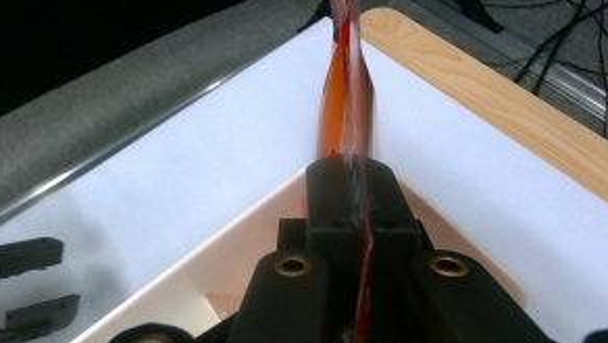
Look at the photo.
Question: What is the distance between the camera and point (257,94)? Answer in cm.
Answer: 40.4

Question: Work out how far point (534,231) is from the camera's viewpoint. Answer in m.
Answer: 0.310

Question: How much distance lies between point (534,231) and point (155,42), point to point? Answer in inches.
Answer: 51.5

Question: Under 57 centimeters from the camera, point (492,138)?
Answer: yes

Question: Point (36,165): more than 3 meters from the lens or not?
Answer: no

